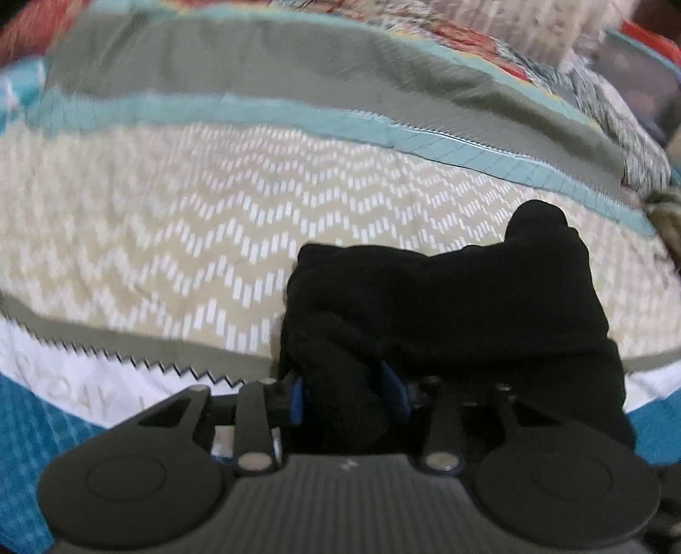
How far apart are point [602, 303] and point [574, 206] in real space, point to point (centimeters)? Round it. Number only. 19
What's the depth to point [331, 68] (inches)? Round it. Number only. 17
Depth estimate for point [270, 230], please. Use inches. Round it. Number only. 9
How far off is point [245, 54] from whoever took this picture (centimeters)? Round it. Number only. 40
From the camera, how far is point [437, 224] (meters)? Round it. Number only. 0.28
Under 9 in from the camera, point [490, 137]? No
